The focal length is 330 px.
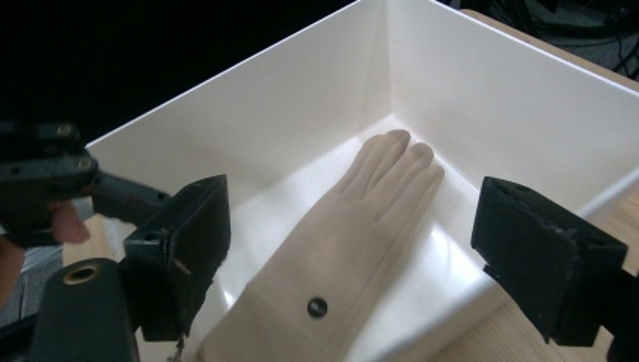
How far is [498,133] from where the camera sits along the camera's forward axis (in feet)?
0.791

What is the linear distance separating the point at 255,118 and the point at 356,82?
4.12 inches

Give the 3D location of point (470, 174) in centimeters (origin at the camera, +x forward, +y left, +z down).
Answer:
(29.6, -13.7, -0.6)

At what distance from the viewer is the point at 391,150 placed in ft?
1.002

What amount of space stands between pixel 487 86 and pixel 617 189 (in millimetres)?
117

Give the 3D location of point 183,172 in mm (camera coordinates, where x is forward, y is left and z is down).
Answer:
(282, 117, -7)

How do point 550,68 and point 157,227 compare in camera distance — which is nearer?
point 157,227

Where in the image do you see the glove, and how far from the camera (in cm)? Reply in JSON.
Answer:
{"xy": [339, 243], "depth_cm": 26.9}

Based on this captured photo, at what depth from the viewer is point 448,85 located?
26.0 cm

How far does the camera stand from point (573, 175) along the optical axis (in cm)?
20.3

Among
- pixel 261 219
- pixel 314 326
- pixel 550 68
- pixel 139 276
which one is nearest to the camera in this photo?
pixel 139 276

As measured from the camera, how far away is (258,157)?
31.3 centimetres

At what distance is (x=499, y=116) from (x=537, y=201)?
17.8 cm

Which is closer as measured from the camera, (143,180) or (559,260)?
(559,260)

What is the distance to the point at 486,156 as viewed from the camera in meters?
0.265

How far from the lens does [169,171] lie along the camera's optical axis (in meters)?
0.274

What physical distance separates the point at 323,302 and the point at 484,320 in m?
0.119

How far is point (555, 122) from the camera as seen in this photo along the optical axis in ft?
0.638
